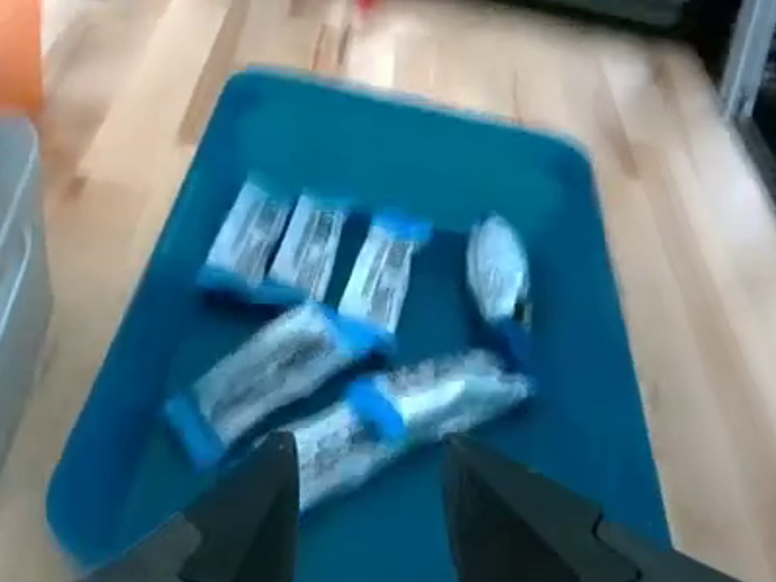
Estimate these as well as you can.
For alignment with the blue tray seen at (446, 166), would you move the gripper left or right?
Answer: Right
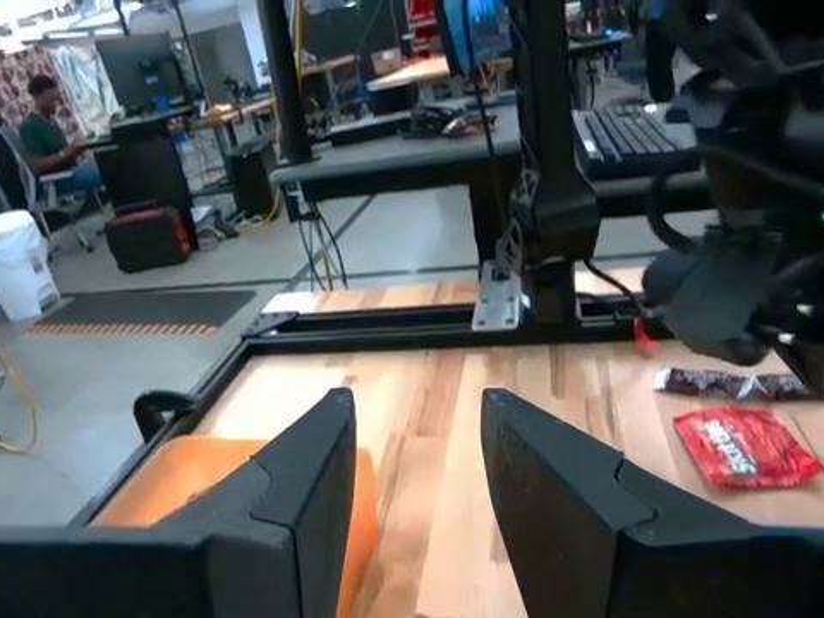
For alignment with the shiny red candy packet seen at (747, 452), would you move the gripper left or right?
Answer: Right
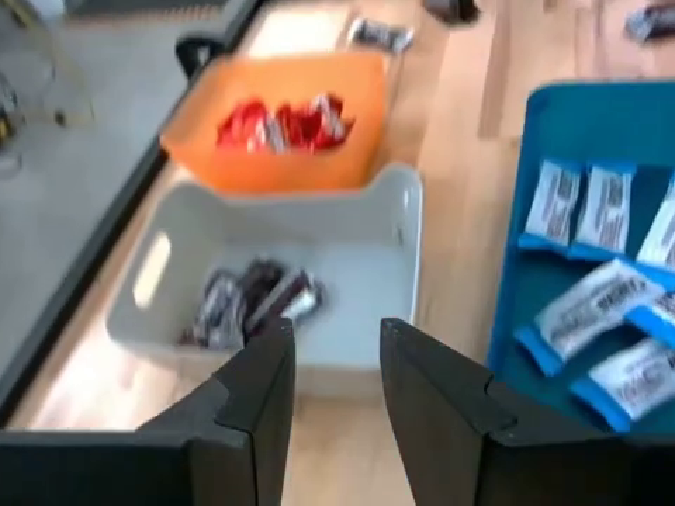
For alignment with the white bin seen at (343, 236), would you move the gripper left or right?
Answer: Right
